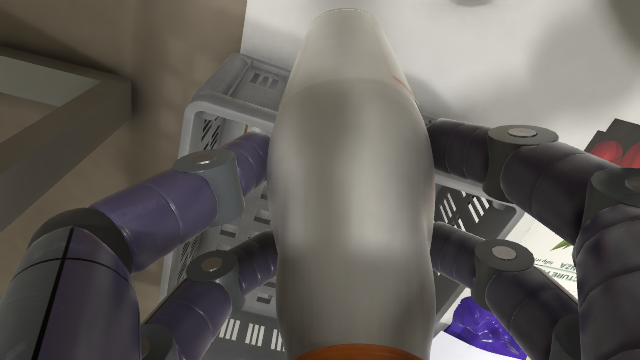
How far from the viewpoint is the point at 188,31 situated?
0.458 metres

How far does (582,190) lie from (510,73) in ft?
1.454

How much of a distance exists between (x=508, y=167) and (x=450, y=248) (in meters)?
0.046

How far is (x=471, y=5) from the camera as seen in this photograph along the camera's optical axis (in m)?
0.429

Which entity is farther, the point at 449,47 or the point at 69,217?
the point at 449,47

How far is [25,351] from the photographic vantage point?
0.050 m

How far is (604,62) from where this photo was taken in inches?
17.98

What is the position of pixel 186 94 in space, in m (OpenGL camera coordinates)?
(-0.178, 0.114, -0.502)

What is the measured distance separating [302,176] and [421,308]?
0.046 meters

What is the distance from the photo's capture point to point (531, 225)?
0.596m

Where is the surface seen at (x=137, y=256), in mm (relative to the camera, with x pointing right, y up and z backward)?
(-45, -19, -93)

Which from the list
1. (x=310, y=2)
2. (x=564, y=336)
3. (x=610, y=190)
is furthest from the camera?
(x=310, y=2)

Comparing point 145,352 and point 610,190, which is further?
point 145,352

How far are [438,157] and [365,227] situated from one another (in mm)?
51

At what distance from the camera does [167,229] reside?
3.86 inches

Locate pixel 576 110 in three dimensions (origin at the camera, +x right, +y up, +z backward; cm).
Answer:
(33.4, 9.0, -49.1)

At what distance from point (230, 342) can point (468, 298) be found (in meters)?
0.431

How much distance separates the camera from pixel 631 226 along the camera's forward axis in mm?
66

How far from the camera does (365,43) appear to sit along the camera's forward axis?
0.533 ft

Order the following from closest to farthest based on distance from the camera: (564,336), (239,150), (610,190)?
(610,190) < (564,336) < (239,150)

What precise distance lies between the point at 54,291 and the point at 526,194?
106 millimetres

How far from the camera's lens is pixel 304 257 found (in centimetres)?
9.5
